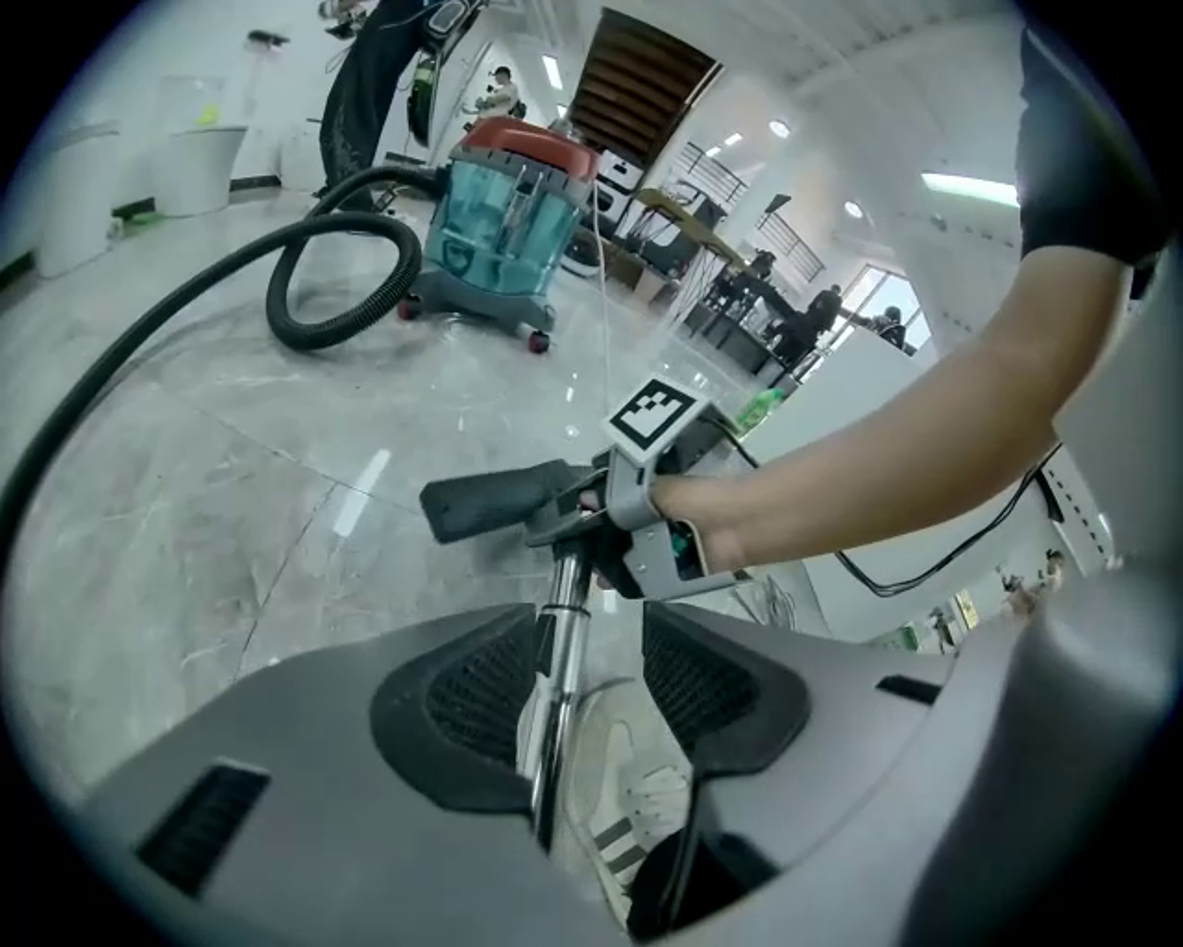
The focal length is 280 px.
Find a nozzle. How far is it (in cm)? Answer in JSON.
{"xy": [490, 498], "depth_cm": 21.8}
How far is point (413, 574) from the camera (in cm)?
22.8
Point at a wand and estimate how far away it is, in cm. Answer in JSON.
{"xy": [553, 687], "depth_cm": 19.0}
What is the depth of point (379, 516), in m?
0.24
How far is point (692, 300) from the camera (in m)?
2.60
